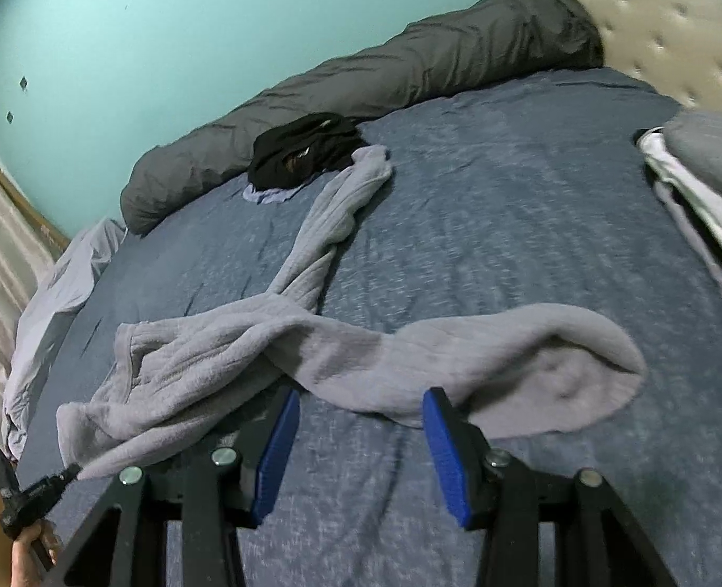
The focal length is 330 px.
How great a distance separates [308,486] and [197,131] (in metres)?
1.222

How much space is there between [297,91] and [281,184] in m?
0.415

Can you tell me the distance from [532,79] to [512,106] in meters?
0.195

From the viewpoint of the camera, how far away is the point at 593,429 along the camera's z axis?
19.7 cm

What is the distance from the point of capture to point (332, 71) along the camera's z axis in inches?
33.70

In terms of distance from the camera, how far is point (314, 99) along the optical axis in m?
0.844

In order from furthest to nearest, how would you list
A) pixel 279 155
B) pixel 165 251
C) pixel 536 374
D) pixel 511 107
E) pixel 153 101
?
pixel 153 101 > pixel 165 251 > pixel 279 155 > pixel 511 107 > pixel 536 374

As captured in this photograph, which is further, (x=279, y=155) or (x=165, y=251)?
(x=165, y=251)

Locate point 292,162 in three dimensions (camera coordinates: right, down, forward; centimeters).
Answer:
(-15.9, -30.6, 70.1)

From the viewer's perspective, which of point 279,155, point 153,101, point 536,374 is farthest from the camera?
point 153,101

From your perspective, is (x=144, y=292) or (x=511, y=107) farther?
(x=144, y=292)

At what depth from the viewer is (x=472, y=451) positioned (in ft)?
0.261

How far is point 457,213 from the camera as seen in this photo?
44.5 centimetres

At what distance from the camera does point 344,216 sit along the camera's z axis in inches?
19.27

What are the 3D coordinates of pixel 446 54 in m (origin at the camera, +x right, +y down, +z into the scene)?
(0.227, -0.652, 0.684)

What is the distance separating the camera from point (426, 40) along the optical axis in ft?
2.348

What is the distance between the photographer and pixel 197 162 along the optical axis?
938 millimetres

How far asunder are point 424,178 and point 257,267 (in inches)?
13.20

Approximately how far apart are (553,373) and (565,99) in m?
0.672

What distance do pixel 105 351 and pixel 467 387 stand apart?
85.5 centimetres

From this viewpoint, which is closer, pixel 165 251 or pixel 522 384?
pixel 522 384

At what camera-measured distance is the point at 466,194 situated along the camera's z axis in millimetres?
465

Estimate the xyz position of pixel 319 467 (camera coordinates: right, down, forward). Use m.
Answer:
(-0.042, 0.172, 0.290)
